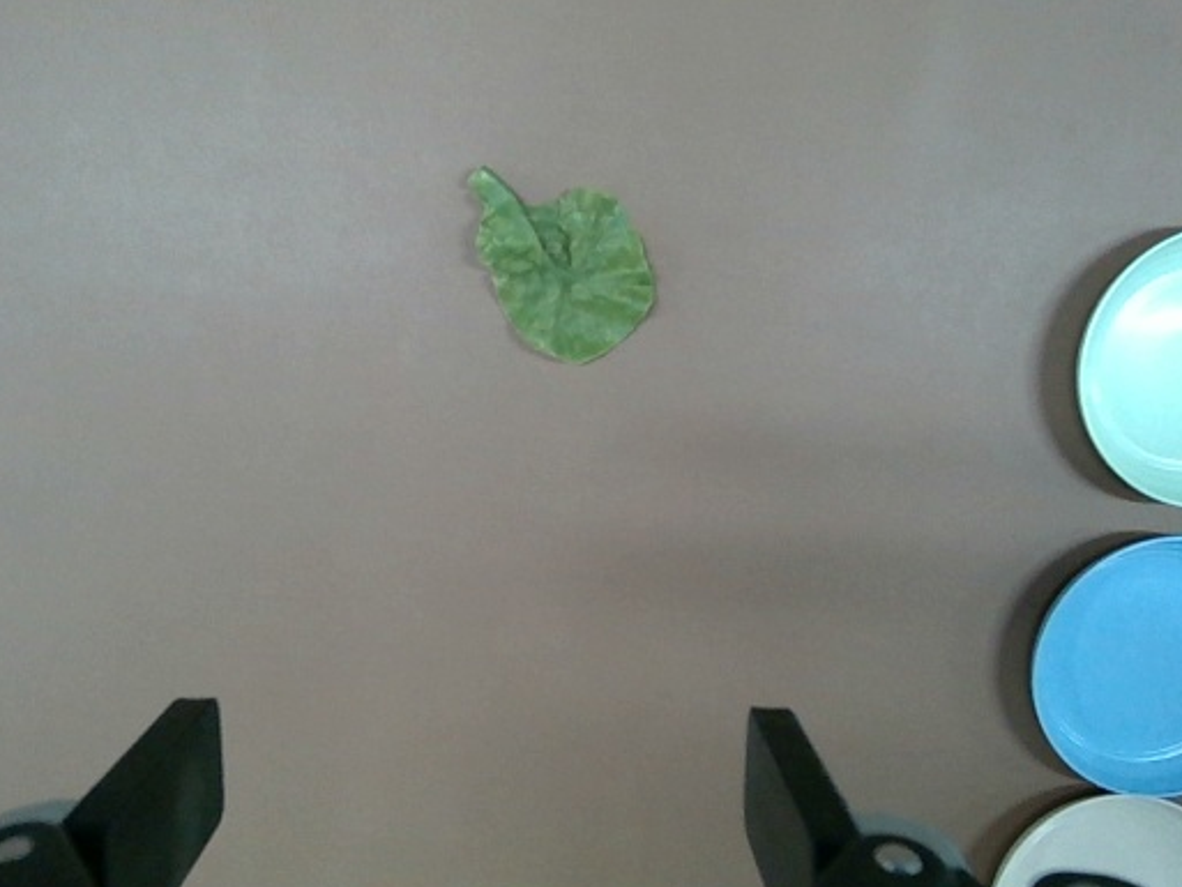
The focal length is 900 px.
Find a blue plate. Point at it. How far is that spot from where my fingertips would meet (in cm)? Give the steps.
Where the fingertips would meet: at (485, 750), depth: about 16.4 cm
Blue plate: at (1150, 669), depth: about 64.9 cm
Forward = object depth - fingertip depth = 64.9 - 16.4 = 48.5 cm
Right of the fingertips: about 45.7 cm
Down from the fingertips: about 12.5 cm
Distance = sqrt(forward^2 + right^2 + down^2) = sqrt(48.5^2 + 45.7^2 + 12.5^2) = 67.8 cm
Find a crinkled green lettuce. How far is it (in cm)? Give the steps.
Pixel: (567, 259)
Edge pixels: (493, 282), (631, 224)
Size in the image = sqrt((631 - 493)^2 + (282 - 224)^2) = 150 px
Actual size: about 10.1 cm
Distance from the camera = focal length * actual size / size in the image = 900 * 10.1 / 150 = 60.6 cm
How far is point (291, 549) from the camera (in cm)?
63.2
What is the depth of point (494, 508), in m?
0.632
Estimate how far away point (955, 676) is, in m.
0.657
